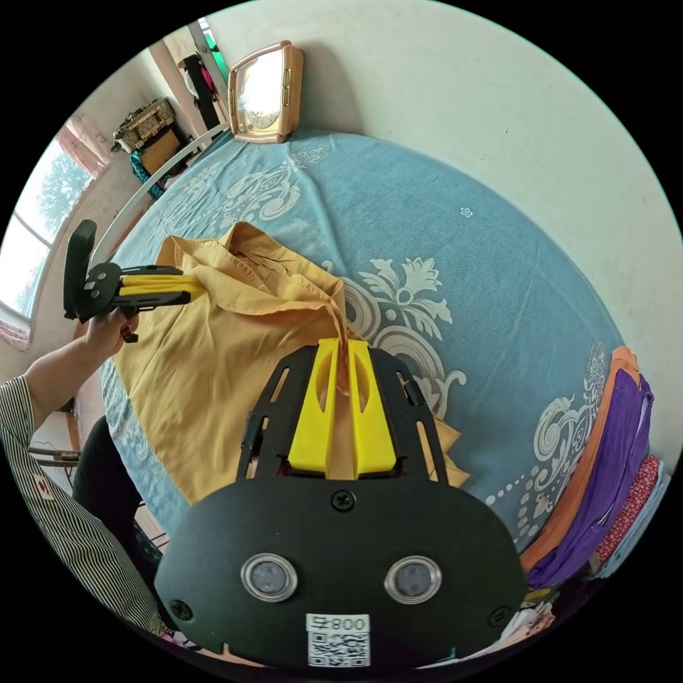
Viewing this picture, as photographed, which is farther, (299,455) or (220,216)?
(220,216)

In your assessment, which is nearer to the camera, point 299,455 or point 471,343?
point 299,455

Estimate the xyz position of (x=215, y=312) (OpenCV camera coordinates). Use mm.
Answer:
(-169, -44, 229)

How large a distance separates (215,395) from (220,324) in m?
0.090

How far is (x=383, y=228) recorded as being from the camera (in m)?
0.239

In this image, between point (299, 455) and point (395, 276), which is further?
point (395, 276)

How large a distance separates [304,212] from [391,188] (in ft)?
0.475

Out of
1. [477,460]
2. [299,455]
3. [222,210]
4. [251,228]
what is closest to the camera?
[299,455]

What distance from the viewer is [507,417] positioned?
172 mm

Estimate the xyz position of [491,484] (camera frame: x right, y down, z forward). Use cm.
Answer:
(17.1, 15.9, 15.6)

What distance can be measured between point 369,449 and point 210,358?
0.241 m

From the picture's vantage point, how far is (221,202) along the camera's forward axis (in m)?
0.312

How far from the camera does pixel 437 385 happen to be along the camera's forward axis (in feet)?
0.633

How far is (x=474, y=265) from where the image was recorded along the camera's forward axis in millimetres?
210

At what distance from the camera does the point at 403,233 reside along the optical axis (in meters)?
0.233

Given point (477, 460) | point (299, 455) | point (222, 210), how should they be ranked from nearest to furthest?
point (299, 455) → point (477, 460) → point (222, 210)

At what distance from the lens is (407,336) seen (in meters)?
0.207

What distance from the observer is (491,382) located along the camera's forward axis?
0.602 ft

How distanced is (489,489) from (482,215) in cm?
37.5

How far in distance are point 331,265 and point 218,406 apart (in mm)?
226

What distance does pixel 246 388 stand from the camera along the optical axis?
0.210 m

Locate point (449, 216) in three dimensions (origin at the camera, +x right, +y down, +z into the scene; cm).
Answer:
(15.3, -18.8, 22.8)

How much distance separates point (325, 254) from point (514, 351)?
0.265 meters
